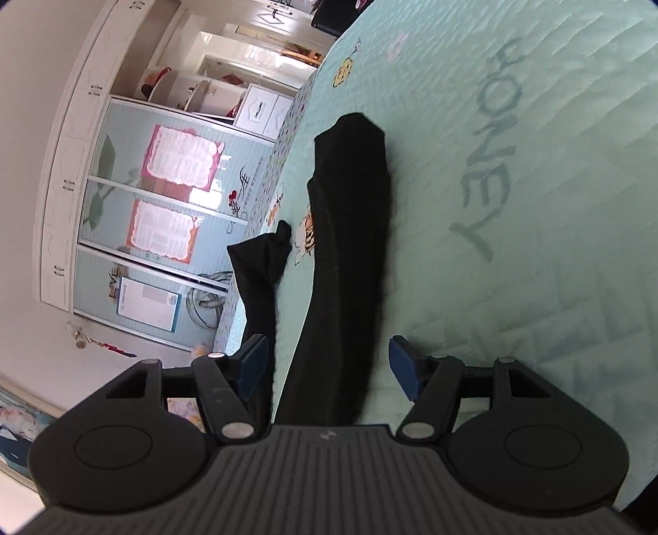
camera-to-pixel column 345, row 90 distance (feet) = 1.2
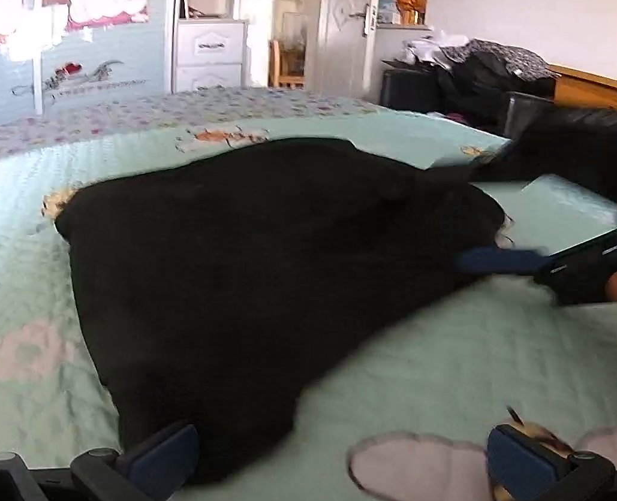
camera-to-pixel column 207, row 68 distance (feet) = 7.7
